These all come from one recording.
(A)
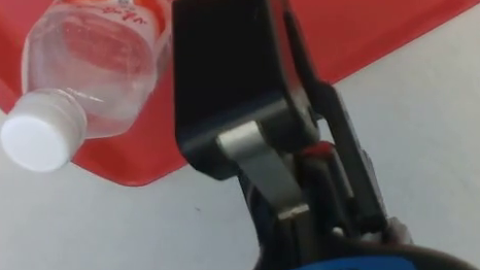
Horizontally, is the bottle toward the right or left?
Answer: Left.
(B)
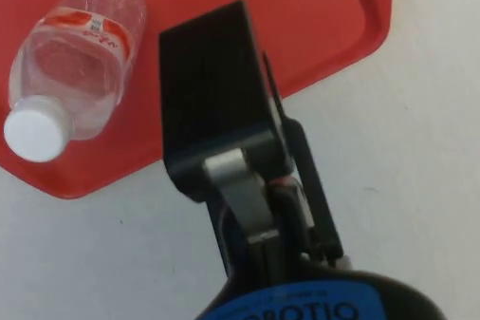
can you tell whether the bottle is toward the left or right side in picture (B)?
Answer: Left.
